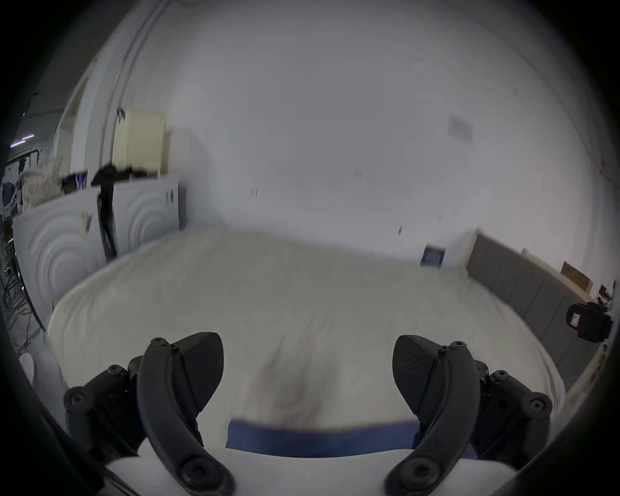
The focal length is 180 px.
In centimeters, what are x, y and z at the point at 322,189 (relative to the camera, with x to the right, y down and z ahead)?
(7.4, -36.7, 109.2)

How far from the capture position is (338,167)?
1031 millimetres

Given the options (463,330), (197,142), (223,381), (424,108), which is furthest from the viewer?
(197,142)

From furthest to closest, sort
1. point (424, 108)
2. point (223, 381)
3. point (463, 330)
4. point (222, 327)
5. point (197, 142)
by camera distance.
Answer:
1. point (197, 142)
2. point (424, 108)
3. point (463, 330)
4. point (222, 327)
5. point (223, 381)

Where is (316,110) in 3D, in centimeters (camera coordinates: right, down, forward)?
(4.0, -84.9, 92.0)

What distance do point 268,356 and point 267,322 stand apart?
0.11m

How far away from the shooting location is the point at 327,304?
0.59 meters

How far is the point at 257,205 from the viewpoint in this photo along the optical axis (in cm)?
118.2

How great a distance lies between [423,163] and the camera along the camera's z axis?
0.93 metres

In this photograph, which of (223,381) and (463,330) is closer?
(223,381)

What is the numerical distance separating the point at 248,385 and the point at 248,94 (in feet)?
4.91

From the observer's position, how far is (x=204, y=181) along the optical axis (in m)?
1.18

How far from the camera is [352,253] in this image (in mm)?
1098

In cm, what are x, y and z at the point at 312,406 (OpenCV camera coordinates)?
(0.3, 31.0, 27.4)

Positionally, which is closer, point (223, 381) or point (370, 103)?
point (223, 381)

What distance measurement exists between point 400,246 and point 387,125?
786mm

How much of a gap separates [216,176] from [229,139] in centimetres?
27.9

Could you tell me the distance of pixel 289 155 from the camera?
1045mm

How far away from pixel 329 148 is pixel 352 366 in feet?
3.57

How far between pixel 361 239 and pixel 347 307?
2.152ft

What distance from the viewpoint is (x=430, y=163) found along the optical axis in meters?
0.92

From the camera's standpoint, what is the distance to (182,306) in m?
0.45

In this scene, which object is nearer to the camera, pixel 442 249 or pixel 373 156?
pixel 373 156
